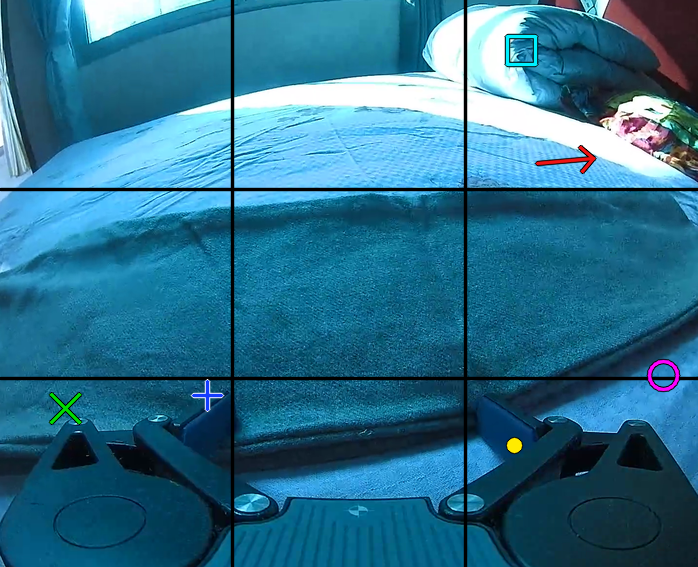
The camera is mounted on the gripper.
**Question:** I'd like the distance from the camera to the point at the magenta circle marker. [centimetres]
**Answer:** 12.6

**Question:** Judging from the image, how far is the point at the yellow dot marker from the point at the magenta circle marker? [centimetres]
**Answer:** 10.8

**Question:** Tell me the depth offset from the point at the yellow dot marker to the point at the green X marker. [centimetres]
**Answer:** 3.7

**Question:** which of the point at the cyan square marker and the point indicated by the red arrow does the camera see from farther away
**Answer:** point at the cyan square marker

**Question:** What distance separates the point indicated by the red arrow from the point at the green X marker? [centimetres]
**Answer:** 57.0

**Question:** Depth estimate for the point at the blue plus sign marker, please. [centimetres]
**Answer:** 14.2

